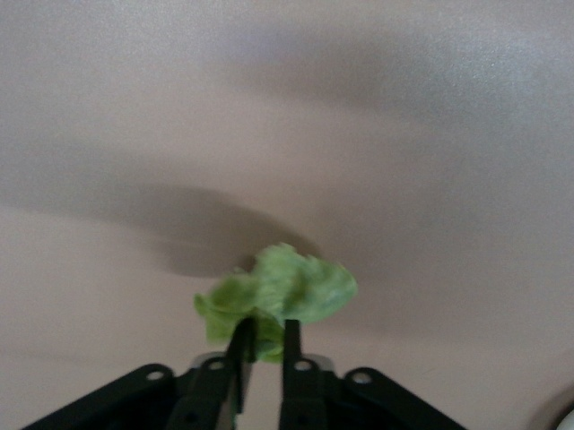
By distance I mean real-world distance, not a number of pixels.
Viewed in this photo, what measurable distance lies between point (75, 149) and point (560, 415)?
527 mm

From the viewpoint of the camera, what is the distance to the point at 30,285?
262mm

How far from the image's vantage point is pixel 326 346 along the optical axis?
308mm

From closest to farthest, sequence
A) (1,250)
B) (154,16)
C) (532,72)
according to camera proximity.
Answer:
(154,16) < (532,72) < (1,250)

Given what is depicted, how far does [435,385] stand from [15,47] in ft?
1.38

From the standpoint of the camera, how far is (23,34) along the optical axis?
0.598 feet

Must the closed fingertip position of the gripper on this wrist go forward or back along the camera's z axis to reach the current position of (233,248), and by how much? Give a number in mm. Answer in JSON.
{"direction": "forward", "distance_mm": 89}

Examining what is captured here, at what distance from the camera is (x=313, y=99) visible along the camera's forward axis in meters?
0.20

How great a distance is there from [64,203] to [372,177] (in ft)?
0.68

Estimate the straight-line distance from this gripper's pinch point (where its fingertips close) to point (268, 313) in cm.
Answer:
1.7

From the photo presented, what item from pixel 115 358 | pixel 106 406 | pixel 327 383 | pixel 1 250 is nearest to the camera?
pixel 106 406

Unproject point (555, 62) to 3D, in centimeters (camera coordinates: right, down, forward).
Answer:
(15.5, -9.2, 20.1)

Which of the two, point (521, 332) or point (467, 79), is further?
point (521, 332)

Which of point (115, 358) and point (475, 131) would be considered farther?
point (115, 358)

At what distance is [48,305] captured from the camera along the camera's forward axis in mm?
272

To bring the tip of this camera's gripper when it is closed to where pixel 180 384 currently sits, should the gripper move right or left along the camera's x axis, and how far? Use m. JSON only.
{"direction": "left", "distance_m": 0.025}

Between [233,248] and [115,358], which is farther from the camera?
[115,358]

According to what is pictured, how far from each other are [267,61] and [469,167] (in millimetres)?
148

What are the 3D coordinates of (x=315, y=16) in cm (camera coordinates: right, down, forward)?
(1.4, -10.8, 18.5)

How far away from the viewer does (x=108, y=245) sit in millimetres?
247

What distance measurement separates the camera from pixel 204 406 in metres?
0.09

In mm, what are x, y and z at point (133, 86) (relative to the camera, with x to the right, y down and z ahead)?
(-89, -76, 197)

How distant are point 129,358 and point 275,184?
21.2 centimetres

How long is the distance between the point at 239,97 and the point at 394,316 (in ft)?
0.71

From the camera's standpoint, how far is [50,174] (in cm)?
22.0

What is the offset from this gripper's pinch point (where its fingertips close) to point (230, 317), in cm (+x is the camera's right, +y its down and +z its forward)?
(-1.9, -1.4, 0.7)

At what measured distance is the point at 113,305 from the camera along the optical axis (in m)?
0.28
